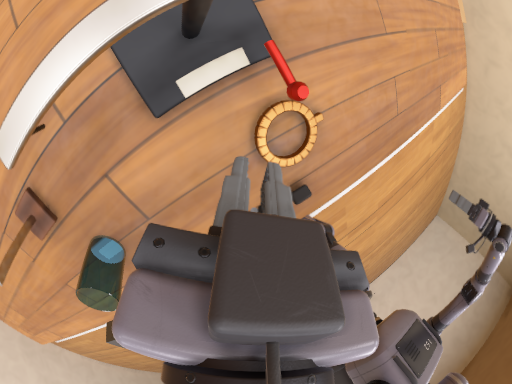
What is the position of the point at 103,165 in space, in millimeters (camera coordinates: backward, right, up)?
(-210, -211, 37)

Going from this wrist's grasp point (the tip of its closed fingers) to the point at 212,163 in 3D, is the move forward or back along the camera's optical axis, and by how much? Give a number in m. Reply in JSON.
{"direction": "forward", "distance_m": 0.115}

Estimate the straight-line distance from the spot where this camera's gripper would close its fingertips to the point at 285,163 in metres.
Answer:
0.155

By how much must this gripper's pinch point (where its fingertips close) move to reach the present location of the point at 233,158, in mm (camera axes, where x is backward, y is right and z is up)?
(-123, -32, 34)

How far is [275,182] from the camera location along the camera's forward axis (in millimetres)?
127

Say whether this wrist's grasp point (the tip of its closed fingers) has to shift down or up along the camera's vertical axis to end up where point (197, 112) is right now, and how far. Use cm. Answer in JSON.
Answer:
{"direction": "up", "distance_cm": 8.7}

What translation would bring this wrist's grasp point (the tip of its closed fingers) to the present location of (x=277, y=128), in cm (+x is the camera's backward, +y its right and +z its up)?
(-12.3, 3.3, 8.1)

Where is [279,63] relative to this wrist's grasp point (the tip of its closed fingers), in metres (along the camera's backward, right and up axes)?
(-0.011, 0.025, 0.117)

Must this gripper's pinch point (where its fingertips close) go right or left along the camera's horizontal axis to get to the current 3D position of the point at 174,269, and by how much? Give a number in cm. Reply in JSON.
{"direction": "left", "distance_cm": 2.7}

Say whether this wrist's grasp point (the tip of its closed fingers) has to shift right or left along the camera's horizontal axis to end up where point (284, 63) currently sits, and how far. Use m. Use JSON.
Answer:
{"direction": "right", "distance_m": 0.030}

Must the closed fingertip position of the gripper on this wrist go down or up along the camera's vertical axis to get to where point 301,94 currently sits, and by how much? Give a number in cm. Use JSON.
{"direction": "up", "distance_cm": 8.3}

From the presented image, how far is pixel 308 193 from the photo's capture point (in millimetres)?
333

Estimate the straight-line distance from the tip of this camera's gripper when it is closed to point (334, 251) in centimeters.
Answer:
9.6

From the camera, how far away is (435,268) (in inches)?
137.61

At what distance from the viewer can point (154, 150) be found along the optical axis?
0.231 meters

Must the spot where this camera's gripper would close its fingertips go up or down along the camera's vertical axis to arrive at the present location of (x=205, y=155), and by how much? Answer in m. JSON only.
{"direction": "up", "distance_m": 0.036}

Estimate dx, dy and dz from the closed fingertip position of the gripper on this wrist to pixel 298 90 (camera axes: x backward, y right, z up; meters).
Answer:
(-0.014, 0.043, 0.086)

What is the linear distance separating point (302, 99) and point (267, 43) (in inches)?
2.80

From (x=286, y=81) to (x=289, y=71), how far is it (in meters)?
0.012
